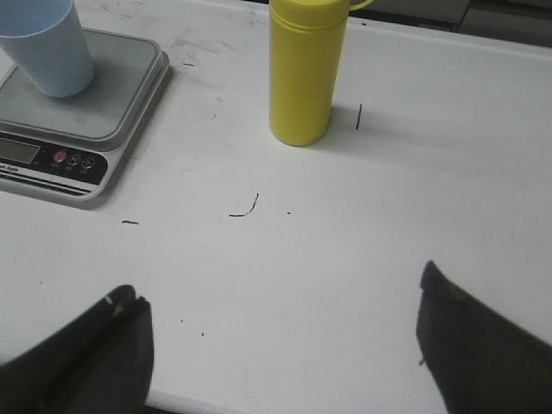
[request] How far is the cup at (40, 52) from where the fingertips are? Measure in millimetres. Digits only.
[reply] 362
[request] How far is the scale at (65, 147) from where the fingertips are? Measure in millimetres. Digits only.
[reply] 375
[request] How far is the bottle from where the fingertips are? Measure in millimetres. Digits only.
[reply] 262
